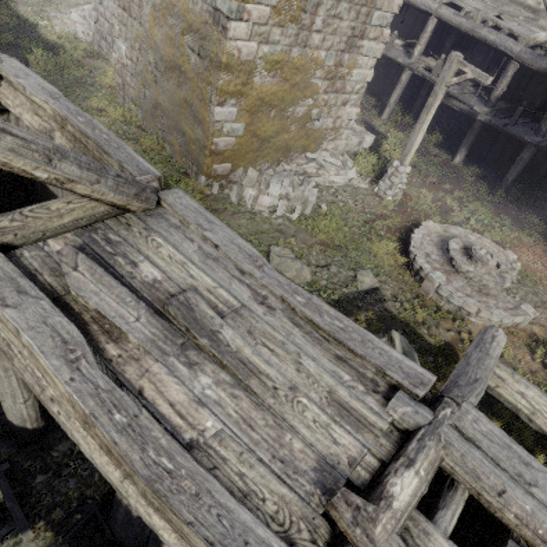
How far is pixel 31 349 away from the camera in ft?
13.5

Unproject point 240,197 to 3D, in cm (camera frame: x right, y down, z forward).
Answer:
(-98, -227, 1368)

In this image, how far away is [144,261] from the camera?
5.35 m

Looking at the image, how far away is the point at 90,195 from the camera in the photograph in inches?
209

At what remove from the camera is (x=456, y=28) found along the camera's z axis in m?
18.9

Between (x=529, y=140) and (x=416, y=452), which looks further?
(x=529, y=140)

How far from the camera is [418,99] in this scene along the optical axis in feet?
73.3

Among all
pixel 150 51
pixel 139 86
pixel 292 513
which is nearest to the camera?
pixel 292 513

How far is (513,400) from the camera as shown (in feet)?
20.2

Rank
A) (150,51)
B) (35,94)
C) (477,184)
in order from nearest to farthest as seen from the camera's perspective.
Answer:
(35,94) → (150,51) → (477,184)

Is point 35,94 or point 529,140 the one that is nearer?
point 35,94

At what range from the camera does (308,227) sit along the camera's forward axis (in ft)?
43.3

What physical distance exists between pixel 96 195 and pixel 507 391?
241 inches

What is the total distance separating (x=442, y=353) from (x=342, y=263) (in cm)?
357

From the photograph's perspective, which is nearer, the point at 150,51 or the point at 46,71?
the point at 150,51

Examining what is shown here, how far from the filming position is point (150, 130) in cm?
1549

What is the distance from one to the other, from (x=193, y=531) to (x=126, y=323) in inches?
82.1

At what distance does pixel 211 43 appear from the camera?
462 inches

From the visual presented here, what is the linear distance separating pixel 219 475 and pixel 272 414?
30.4 inches

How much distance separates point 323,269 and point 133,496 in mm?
8838

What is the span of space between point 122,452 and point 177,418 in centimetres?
57

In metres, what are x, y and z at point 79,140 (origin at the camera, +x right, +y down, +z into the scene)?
(-2.99, -2.04, 7.20)

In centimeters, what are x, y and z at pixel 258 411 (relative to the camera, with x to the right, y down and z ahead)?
(-14, 131, 412)
